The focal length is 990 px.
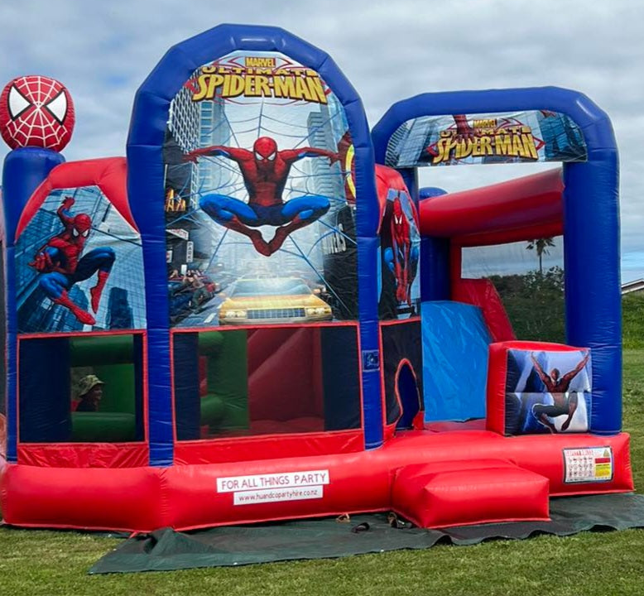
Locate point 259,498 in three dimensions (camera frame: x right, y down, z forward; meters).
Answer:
(-0.42, 1.35, 6.71)

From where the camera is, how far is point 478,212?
9851mm

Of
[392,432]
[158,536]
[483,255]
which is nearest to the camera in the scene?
[158,536]

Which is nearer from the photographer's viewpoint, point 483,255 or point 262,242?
point 262,242

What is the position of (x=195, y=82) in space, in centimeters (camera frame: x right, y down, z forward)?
(-87, -149, 675)

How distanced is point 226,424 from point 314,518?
35.9 inches

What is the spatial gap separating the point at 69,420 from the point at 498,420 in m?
3.17

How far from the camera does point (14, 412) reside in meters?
7.00

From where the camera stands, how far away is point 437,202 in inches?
417

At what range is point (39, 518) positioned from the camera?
270 inches

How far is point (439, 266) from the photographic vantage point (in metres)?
10.8

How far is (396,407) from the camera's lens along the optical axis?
7.57m

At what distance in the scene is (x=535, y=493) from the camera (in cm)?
651

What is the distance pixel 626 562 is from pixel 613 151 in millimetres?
3547

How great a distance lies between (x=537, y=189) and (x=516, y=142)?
3.76 feet

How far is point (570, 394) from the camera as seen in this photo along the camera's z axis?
24.9ft

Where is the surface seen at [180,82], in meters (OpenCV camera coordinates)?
(-0.98, -1.48, 6.71)

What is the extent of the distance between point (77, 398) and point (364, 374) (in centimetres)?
202

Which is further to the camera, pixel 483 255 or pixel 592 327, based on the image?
pixel 483 255

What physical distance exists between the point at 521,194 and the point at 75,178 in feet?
14.2

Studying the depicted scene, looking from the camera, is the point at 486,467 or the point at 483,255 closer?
the point at 486,467

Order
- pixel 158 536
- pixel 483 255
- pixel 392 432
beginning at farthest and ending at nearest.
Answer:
pixel 483 255, pixel 392 432, pixel 158 536

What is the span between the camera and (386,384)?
7381 millimetres
